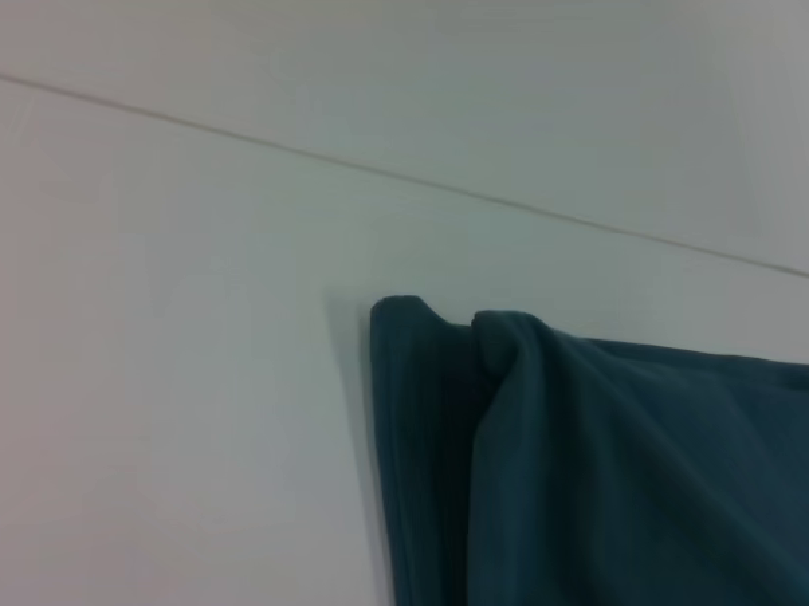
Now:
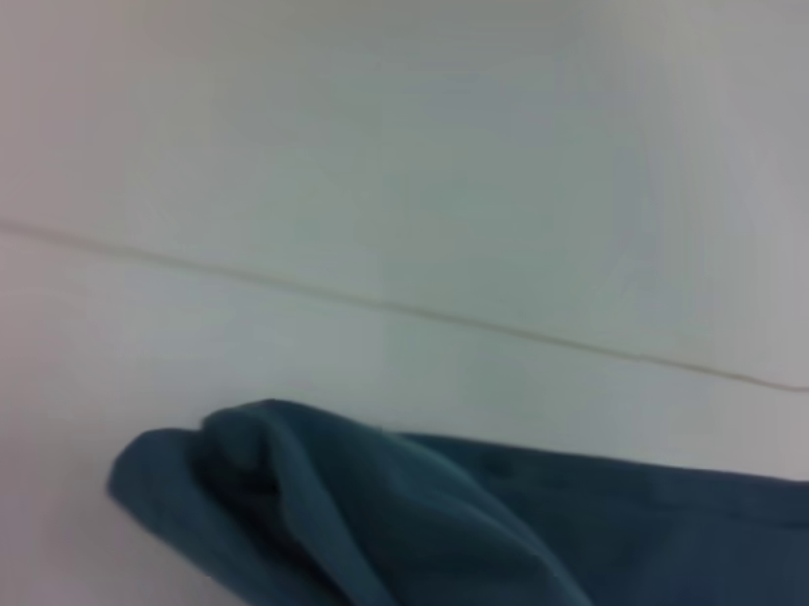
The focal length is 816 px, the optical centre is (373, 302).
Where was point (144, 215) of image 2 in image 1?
[129, 63]
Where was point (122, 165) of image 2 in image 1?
[104, 8]
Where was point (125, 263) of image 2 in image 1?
[104, 113]
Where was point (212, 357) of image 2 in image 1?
[213, 225]
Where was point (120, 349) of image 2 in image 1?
[95, 208]
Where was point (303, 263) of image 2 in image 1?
[326, 130]
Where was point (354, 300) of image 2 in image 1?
[388, 175]
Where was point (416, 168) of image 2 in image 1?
[458, 39]
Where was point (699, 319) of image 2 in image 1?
[794, 220]
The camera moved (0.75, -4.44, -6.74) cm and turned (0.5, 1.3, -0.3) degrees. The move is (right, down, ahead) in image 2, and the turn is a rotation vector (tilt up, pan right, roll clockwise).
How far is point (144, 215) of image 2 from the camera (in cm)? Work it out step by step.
Match in image 1: (129, 63)
Lens distortion: small
Corrected for the turn = (129, 63) rotated by (-0.5, -1.3, 0.3) degrees = (111, 68)
Shift in y = 68 − 215 = -147 px
Pixels from centre = 68 − 302 = -234 px
Depth = (focal length × move down − pixels from centre × move ahead) ÷ shift = (816 × (-4.44) − (-234) × (-6.74)) ÷ (-147) = (-3623.04 − 1577.16) ÷ (-147) = -5200.2 ÷ (-147) = 35.4 cm
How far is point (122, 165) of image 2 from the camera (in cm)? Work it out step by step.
Match in image 1: (104, 8)
Lens distortion: small
Corrected for the turn = (104, 8) rotated by (-0.5, -1.3, 0.3) degrees = (86, 12)
Shift in y = 12 − 165 = -153 px
Pixels from centre = 12 − 302 = -290 px
Depth = (focal length × move down − pixels from centre × move ahead) ÷ shift = (816 × (-4.44) − (-290) × (-6.74)) ÷ (-153) = (-3623.04 − 1954.6) ÷ (-153) = -5577.64 ÷ (-153) = 36.5 cm
